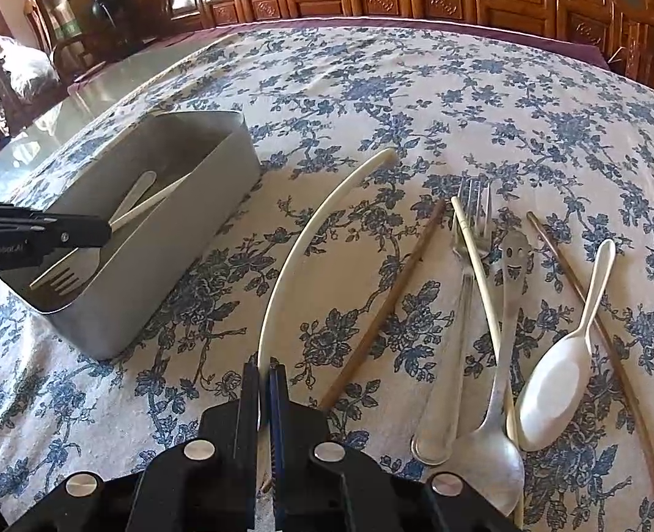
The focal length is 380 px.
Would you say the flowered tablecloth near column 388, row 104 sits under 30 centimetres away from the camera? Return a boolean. False
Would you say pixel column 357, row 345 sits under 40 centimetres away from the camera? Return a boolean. True
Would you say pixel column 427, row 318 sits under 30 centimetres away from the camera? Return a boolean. True
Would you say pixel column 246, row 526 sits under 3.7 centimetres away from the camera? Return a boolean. False
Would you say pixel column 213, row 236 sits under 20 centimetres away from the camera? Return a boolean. False
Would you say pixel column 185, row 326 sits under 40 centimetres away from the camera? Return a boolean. True
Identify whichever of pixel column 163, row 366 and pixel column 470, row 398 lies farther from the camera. pixel column 163, row 366
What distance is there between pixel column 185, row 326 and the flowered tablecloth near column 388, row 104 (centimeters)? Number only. 29.4
